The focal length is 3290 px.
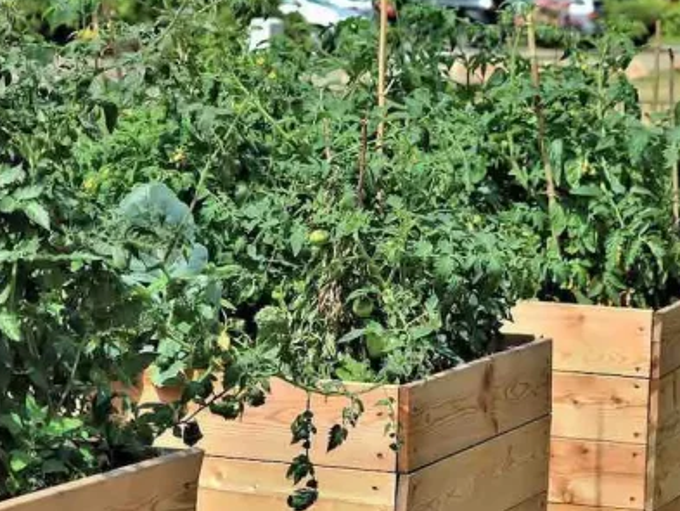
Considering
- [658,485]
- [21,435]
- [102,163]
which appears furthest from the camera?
[658,485]

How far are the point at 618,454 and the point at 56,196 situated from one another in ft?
12.0

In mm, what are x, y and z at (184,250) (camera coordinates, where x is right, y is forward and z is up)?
(-239, 5051, 8)

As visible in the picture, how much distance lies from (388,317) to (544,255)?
73.5 inches

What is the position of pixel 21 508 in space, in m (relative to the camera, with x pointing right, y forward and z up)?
(-0.40, 4.16, -0.32)

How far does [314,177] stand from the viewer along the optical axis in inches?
255

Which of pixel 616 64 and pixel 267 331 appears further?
pixel 616 64

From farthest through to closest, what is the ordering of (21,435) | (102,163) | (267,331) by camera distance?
1. (102,163)
2. (267,331)
3. (21,435)

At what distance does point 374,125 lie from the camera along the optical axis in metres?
7.11

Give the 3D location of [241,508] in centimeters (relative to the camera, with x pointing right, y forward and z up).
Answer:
(-18, 605, -46)

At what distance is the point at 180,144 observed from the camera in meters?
6.82

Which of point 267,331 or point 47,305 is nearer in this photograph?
point 47,305

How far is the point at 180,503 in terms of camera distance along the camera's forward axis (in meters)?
4.73

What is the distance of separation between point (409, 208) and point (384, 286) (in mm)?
440

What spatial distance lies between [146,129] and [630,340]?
1610 mm

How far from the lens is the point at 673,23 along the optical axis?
7209 cm

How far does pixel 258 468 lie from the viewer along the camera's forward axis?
19.8 ft

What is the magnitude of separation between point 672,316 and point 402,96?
850 mm

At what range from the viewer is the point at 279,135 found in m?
6.83

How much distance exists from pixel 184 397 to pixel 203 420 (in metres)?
1.03

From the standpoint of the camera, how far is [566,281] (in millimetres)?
8231

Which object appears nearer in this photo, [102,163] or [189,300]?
[189,300]

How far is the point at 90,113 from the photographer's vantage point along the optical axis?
5329 mm
